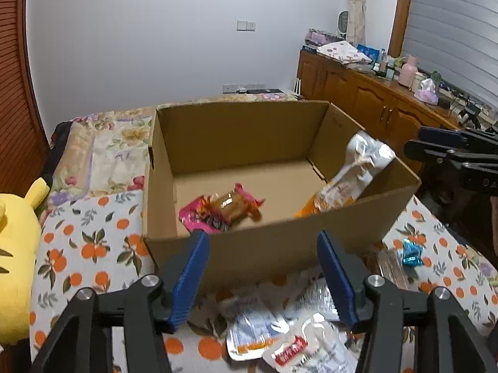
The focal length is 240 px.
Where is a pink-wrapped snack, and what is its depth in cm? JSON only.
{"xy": [215, 213], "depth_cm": 29.8}
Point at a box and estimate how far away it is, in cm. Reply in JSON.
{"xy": [284, 151], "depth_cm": 43.7}
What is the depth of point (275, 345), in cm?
17.8
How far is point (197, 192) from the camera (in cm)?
35.8
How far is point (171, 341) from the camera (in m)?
0.183
